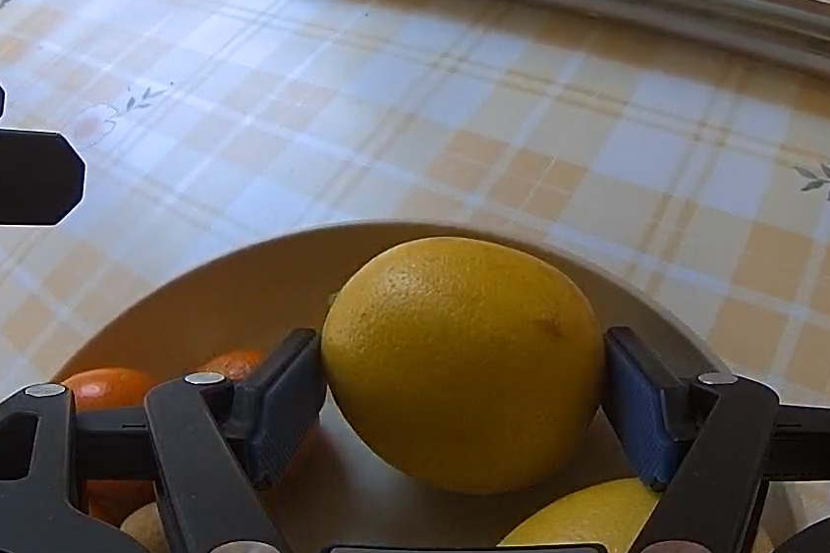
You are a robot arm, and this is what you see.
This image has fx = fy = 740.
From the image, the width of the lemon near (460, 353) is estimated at 5.0 cm.
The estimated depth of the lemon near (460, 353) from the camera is 11.7 cm.
